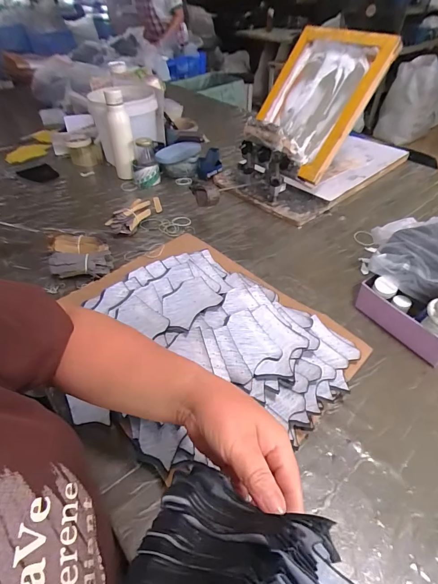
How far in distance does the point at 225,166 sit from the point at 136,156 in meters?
0.282

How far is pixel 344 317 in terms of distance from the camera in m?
0.599

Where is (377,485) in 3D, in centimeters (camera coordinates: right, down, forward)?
(19.2, 23.4, 39.5)

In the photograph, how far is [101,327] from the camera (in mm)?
360

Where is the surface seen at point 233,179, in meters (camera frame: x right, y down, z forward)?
(0.045, -0.346, 1.009)

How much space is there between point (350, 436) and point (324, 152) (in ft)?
2.227

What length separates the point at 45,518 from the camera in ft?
0.826

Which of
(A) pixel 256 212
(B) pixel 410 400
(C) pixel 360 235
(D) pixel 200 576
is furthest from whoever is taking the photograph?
(A) pixel 256 212

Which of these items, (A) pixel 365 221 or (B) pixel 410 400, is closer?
(B) pixel 410 400

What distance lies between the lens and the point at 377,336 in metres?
0.568

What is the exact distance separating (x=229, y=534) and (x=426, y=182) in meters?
1.059

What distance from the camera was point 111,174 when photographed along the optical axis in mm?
1083

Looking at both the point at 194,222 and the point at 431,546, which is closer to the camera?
the point at 431,546

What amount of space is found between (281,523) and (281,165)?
77.1 centimetres

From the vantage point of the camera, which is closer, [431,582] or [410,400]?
[431,582]

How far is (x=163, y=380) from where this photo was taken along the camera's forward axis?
295 mm

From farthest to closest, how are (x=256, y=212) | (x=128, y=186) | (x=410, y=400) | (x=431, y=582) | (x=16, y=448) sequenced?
(x=128, y=186)
(x=256, y=212)
(x=410, y=400)
(x=431, y=582)
(x=16, y=448)

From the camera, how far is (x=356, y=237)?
0.787 m

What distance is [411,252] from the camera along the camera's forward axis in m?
0.536

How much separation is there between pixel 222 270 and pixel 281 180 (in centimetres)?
34.5

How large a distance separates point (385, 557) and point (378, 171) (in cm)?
97.2

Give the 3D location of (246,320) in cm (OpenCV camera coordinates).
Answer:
(4.5, 4.6, 53.3)

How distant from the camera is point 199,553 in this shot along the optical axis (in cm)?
22.0
